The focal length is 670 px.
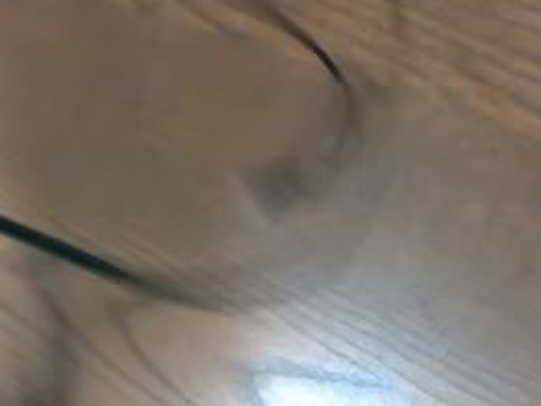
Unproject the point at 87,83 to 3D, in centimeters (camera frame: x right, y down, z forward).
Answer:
(-14.0, -9.1, 53.1)

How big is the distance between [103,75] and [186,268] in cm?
16.4

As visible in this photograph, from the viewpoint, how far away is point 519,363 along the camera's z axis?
1.297 feet

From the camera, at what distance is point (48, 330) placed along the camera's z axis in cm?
52.2

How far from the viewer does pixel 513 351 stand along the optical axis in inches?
15.66

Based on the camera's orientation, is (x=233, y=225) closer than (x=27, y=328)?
Yes

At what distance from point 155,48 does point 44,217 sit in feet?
0.52

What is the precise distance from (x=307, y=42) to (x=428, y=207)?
14.2 cm

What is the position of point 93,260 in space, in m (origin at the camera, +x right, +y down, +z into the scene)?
(-0.133, 0.044, 0.514)

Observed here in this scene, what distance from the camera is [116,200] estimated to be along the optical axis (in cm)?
51.2

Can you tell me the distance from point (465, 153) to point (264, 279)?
0.16m

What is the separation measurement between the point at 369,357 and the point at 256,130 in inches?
6.87

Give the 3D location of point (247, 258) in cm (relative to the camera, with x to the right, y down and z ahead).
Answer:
(-1.5, 3.9, 46.8)

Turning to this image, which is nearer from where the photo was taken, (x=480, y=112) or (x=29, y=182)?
(x=480, y=112)

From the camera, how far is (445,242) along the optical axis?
420 millimetres

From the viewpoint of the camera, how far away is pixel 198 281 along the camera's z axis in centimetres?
48.0

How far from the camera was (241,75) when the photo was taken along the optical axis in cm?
48.4

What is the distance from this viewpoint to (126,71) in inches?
20.46

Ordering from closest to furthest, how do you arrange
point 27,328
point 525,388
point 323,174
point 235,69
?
point 525,388 < point 323,174 < point 235,69 < point 27,328

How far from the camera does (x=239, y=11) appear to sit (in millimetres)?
490

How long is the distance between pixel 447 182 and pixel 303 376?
6.30 inches

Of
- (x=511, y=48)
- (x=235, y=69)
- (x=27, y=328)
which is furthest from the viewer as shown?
(x=27, y=328)

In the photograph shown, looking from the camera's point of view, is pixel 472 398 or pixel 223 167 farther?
pixel 223 167
